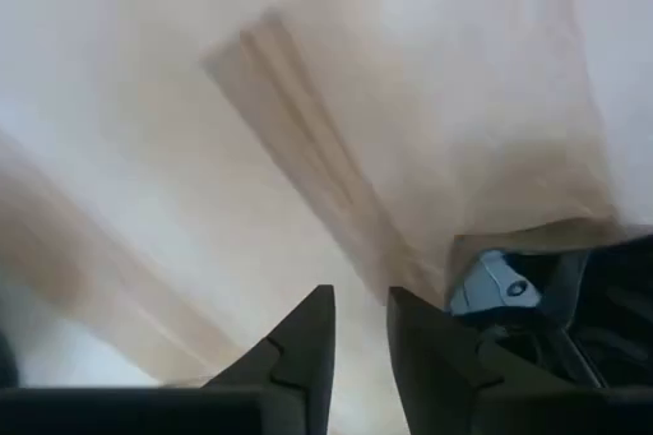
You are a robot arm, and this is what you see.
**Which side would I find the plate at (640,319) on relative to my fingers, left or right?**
right

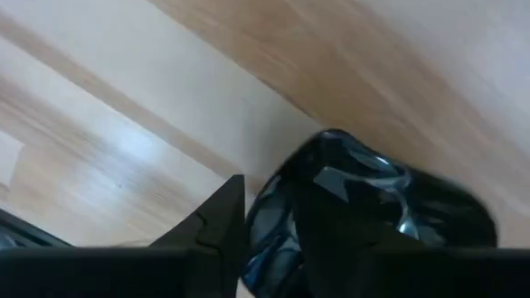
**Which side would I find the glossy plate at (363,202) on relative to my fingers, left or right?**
right

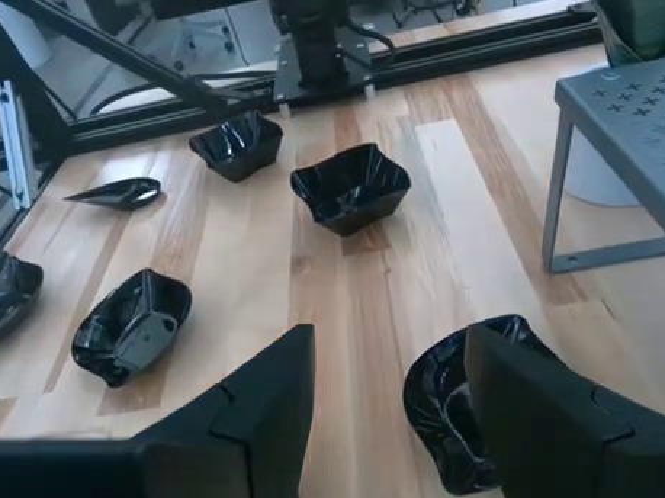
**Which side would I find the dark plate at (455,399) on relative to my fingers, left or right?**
right

